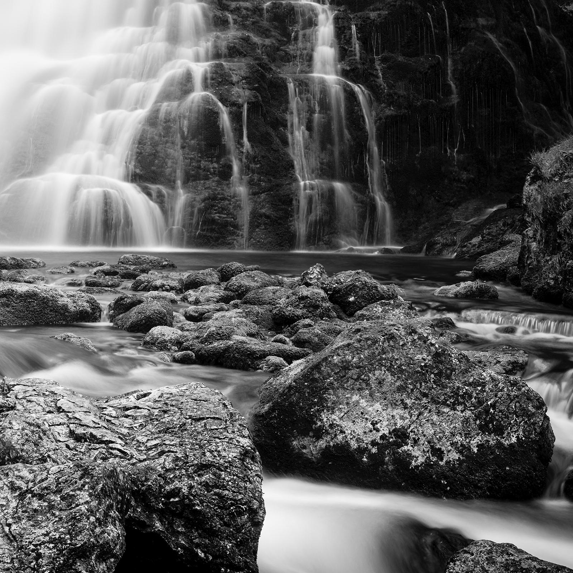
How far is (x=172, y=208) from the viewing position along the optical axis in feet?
84.0

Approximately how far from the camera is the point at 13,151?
2677 centimetres

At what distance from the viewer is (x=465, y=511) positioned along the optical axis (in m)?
3.64

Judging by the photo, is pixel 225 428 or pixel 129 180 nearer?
pixel 225 428

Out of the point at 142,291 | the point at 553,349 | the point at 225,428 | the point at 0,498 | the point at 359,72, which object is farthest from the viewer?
the point at 359,72

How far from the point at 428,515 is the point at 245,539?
1.40 m

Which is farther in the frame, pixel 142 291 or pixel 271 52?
pixel 271 52

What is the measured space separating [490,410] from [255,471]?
174 cm

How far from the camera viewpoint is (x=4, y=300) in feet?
27.6

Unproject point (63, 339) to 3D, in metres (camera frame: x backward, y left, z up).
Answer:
(-6.68, 2.52, -0.60)

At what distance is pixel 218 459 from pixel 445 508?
63.0 inches

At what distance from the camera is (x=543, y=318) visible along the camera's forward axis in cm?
879

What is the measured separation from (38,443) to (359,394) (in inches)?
79.4

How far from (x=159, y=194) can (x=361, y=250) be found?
9.02m

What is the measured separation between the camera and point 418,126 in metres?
30.6

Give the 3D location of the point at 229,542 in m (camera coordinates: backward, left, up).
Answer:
(-2.68, 0.26, -1.16)

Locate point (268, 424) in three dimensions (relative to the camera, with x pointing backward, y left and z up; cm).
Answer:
(-405, 13, -95)

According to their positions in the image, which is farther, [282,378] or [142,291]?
[142,291]

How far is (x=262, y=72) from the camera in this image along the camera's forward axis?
2805 cm

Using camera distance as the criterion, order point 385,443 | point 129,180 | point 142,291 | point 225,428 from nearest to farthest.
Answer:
point 225,428 → point 385,443 → point 142,291 → point 129,180

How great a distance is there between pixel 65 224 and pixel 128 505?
2221 centimetres

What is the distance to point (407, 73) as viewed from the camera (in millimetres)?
31438

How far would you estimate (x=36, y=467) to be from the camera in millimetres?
2520
